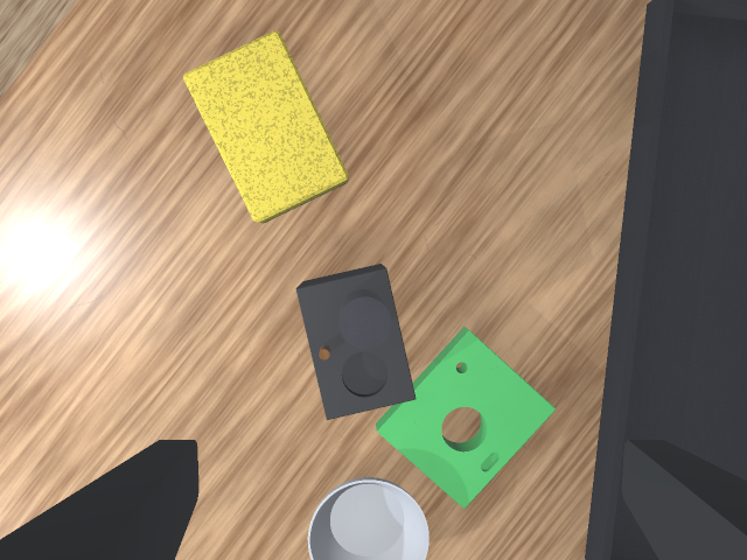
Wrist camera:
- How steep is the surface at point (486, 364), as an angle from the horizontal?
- 0°
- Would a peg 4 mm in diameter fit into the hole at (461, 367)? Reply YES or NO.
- YES
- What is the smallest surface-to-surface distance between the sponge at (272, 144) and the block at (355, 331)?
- 48 mm
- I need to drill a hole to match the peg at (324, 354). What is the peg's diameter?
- 6 mm
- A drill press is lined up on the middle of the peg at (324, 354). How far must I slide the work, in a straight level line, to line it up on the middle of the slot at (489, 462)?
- 141 mm
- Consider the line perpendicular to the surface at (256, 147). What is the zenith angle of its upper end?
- 0°
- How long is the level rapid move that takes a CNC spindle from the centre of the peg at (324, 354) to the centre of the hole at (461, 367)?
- 94 mm
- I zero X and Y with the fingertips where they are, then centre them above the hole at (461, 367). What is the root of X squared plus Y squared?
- 76 mm
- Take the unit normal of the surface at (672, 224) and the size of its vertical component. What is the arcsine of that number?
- 90°
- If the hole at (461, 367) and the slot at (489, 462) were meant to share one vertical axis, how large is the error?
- 69 mm
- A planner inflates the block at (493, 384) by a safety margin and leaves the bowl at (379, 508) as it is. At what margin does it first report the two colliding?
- 17 mm
